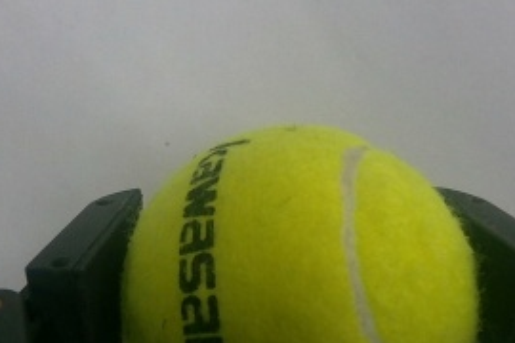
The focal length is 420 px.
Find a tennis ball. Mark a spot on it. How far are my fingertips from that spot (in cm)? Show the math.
Where the fingertips would meet: pixel (287, 248), depth ~ 11.2 cm
Tennis ball: pixel (298, 296), depth ~ 6.0 cm
Forward = object depth - fingertip depth = 6.0 - 11.2 = -5.2 cm
Right of the fingertips ~ -0.3 cm
Down from the fingertips ~ 0.4 cm
Total distance = sqrt(forward**2 + right**2 + down**2) = sqrt((-5.2)**2 + (-0.3)**2 + 0.4**2) = 5.2 cm
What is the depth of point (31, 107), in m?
0.112
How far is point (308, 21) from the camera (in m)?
0.119
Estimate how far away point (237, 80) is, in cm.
11.7
